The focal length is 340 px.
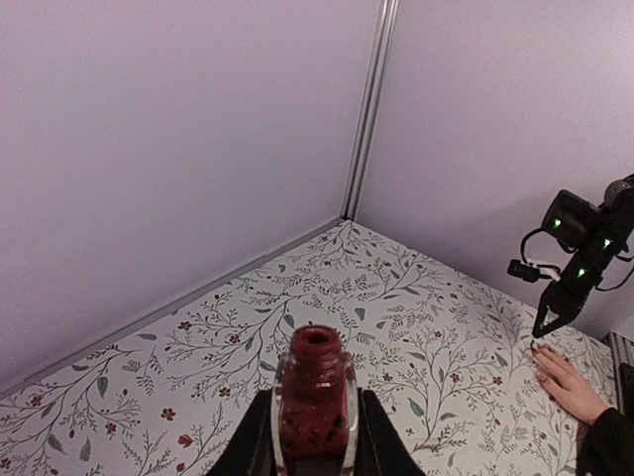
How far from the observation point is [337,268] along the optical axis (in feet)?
2.082

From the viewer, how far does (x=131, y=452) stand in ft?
0.879

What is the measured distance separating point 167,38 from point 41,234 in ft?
0.884

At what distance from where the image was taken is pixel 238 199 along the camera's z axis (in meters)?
0.550

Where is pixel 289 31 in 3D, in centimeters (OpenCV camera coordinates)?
(-3.8, -32.2, 47.2)

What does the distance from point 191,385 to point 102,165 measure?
0.924 ft

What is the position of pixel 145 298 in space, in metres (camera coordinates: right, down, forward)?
(-0.257, 0.099, 0.464)

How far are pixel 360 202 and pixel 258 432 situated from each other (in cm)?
80.9

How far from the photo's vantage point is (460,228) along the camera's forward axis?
2.344 feet

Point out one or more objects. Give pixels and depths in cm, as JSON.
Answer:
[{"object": "open red bottle", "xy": [315, 398], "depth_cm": 7.7}]

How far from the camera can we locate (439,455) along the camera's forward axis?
0.319 m

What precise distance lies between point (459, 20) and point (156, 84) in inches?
23.63

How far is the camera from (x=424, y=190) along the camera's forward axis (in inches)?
29.13

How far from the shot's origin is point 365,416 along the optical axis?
0.073 m

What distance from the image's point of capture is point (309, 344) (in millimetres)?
78

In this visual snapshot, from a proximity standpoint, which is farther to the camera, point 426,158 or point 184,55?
point 426,158

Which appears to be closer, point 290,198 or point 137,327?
point 137,327

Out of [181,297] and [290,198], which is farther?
[290,198]
